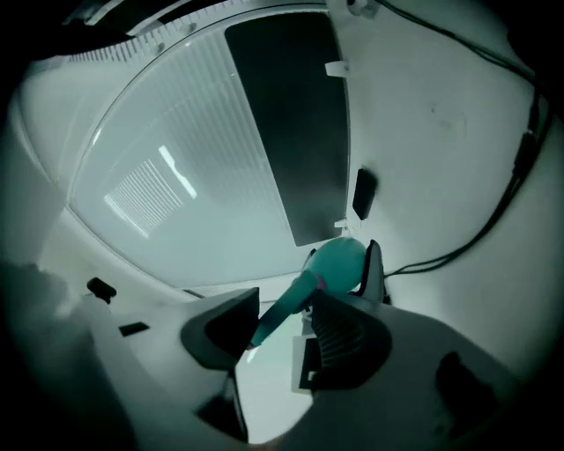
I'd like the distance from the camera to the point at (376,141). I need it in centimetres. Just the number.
22.9
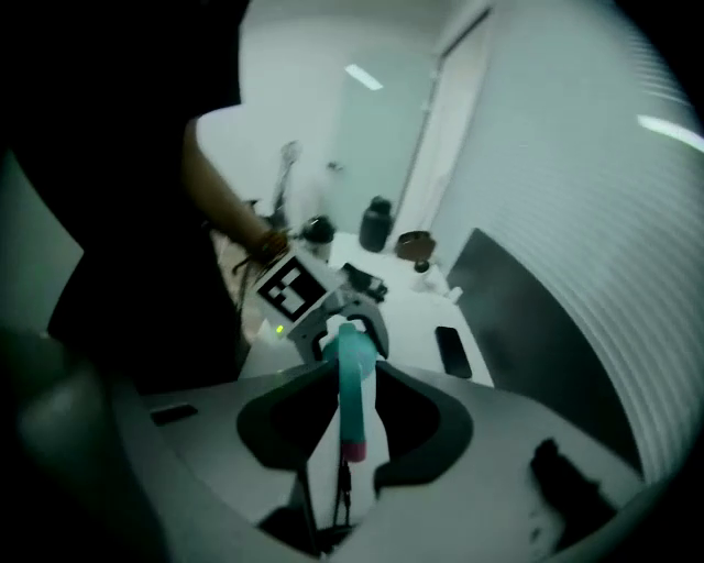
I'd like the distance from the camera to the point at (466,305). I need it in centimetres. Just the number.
46.6
